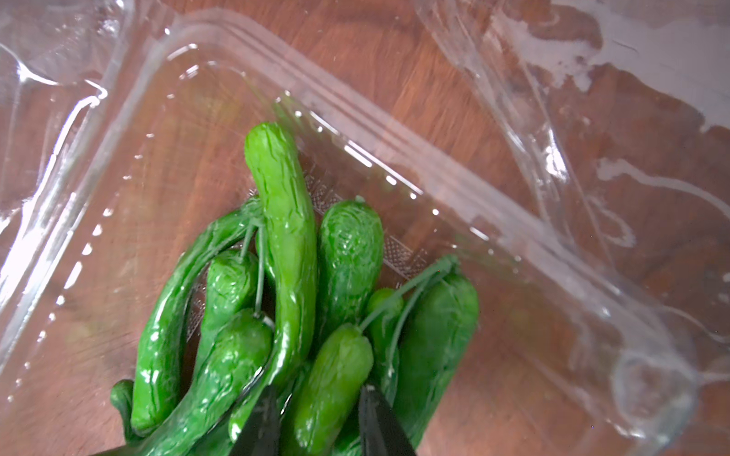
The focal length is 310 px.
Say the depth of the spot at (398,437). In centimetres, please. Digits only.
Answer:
7.3
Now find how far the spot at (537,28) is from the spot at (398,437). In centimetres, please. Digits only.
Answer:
12.4
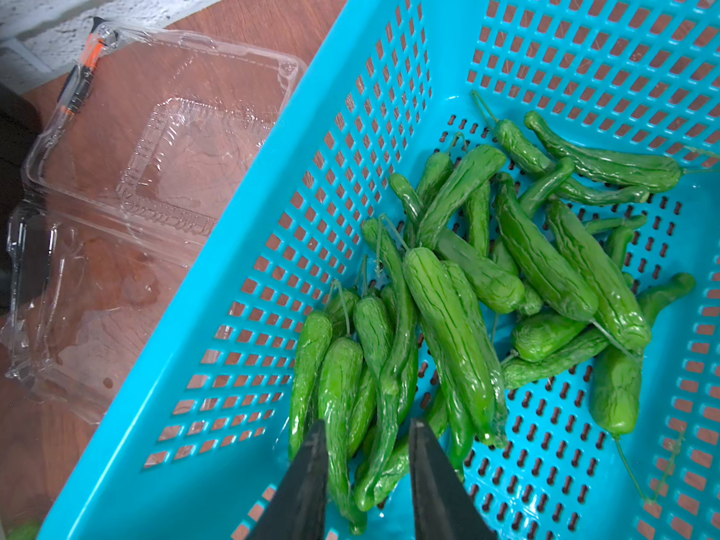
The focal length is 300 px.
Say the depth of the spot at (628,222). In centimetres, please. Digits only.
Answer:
17.8
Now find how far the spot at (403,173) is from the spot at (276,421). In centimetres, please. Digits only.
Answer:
17.9
